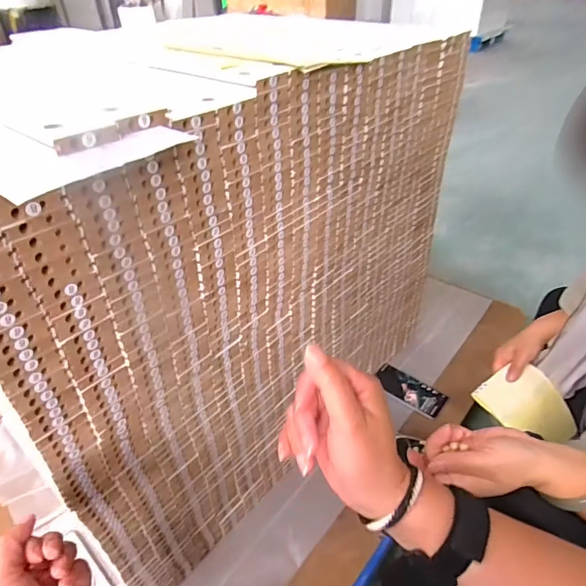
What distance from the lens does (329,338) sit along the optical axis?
2.552ft

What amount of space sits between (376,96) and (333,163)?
0.110 metres

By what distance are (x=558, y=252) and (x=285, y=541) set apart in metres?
1.436

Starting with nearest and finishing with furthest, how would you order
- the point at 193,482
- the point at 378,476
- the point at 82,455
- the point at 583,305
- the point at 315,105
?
the point at 378,476
the point at 82,455
the point at 315,105
the point at 193,482
the point at 583,305

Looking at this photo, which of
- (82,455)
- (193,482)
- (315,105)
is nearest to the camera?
(82,455)

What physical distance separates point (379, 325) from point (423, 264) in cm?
17.2

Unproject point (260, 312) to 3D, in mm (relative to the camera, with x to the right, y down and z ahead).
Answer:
(-43, 25, 582)

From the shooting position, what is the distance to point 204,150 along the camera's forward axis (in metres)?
0.405

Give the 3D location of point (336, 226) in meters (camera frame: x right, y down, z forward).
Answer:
(0.063, -0.097, 0.644)

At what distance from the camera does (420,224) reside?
887 millimetres

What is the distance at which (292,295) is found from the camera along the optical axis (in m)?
0.631

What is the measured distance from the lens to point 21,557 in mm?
343

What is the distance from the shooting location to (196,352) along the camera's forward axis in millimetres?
511

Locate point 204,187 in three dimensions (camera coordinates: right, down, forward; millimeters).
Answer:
(-85, -102, 425)

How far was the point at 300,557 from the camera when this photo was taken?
0.733m

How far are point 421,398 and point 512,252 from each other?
1161mm

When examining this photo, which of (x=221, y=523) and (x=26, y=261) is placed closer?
(x=26, y=261)

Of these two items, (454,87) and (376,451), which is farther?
(454,87)

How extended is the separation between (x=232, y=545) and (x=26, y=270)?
2.046 feet

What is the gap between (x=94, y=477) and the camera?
47.4 cm

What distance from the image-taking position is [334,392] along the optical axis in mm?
302

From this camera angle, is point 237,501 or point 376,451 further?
point 237,501

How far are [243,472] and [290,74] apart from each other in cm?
59.1
